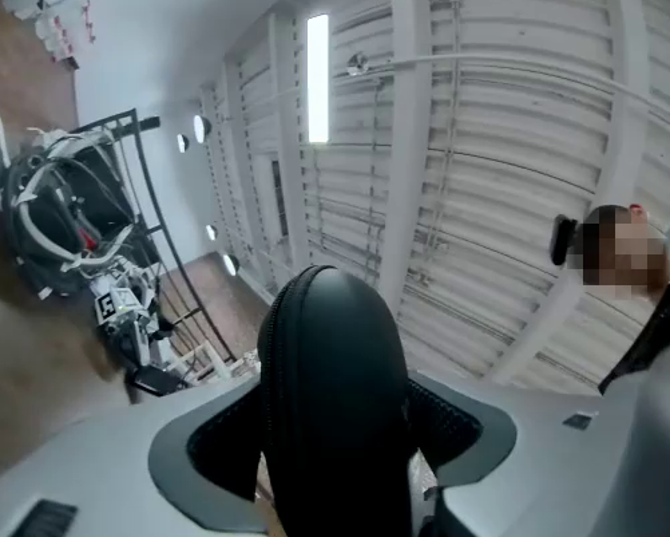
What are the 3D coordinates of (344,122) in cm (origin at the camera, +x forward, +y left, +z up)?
(202.8, -10.7, 167.4)

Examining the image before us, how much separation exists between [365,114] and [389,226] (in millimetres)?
1233

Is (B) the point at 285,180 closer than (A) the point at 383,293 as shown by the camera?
No

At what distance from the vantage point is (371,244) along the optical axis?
2.590 meters

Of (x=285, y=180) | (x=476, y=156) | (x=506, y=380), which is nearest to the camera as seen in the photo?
(x=476, y=156)

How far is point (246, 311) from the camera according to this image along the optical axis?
465.6 centimetres

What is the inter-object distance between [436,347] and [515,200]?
2.063m

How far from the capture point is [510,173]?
3.929ft

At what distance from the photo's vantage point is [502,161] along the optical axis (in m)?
1.202

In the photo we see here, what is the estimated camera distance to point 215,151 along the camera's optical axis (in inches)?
170.52

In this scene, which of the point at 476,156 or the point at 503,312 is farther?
the point at 503,312

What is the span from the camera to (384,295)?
2315 millimetres

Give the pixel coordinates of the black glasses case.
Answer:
[332, 414]

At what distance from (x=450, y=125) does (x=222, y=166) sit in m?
5.270

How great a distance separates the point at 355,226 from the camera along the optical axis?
8.720 feet

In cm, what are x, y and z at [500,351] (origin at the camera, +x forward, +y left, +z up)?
(180.8, -186.4, -93.4)

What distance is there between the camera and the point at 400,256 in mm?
2033

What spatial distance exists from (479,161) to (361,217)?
4.779ft
